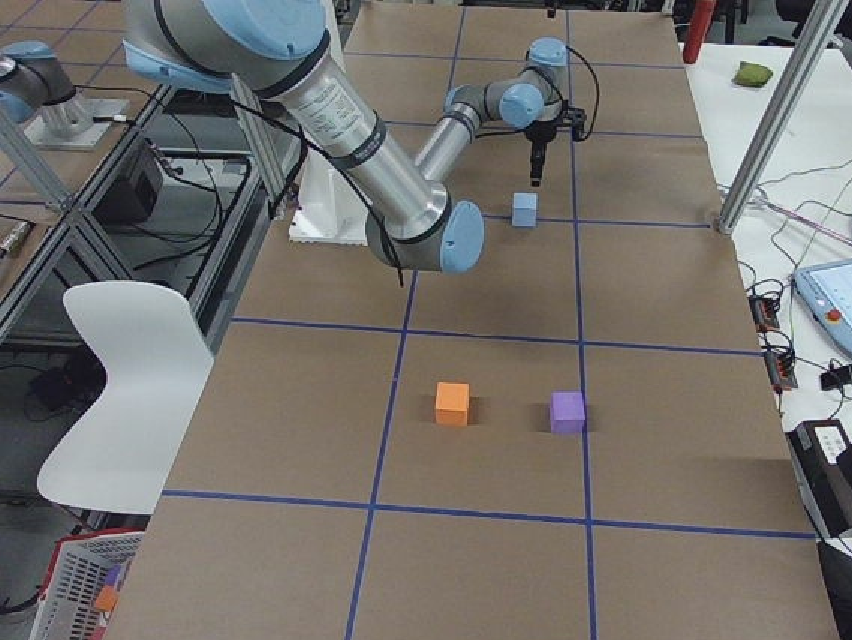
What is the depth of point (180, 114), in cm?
320.4
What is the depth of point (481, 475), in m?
1.055
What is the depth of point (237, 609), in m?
0.918
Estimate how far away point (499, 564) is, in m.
0.958
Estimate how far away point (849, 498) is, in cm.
105.4
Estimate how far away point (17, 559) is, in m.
1.661
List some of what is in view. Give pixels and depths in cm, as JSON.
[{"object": "white plastic basket", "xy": [84, 574], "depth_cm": 165.7}, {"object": "green bean bag", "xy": [753, 75], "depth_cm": 201.5}, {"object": "red cylinder", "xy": [700, 23], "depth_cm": 201.2}, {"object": "orange circuit board", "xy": [780, 364], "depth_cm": 127.7}, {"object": "aluminium frame post", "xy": [821, 23], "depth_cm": 101.3}]
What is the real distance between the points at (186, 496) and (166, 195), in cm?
207.5
